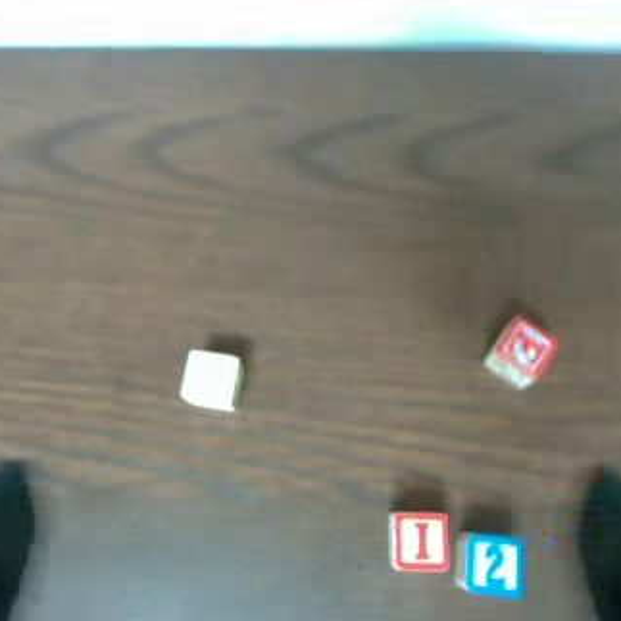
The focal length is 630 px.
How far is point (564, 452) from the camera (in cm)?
39.9
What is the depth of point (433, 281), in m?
0.444
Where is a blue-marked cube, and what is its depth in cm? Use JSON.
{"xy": [491, 571], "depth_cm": 34.7}
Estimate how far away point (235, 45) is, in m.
0.532
